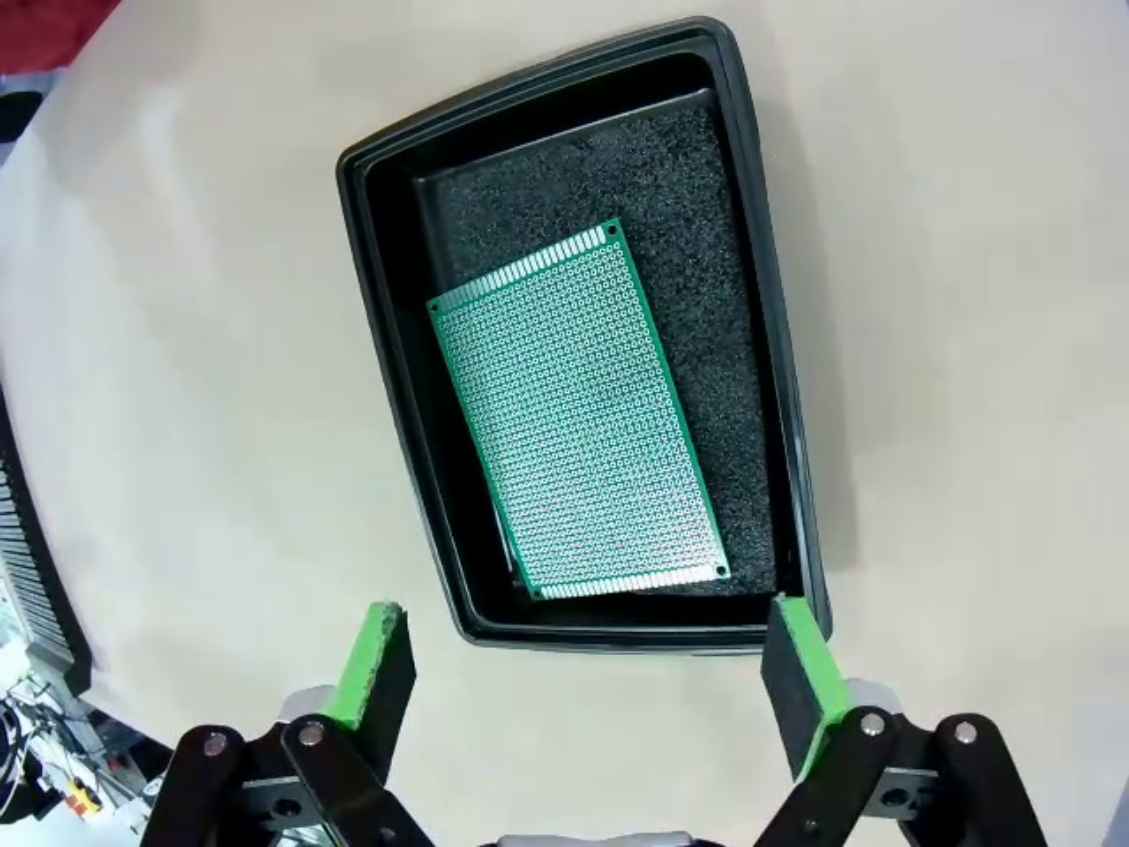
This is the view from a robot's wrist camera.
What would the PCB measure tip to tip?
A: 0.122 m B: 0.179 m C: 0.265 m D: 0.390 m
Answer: A: 0.122 m
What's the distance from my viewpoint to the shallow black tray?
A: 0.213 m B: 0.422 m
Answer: A: 0.213 m
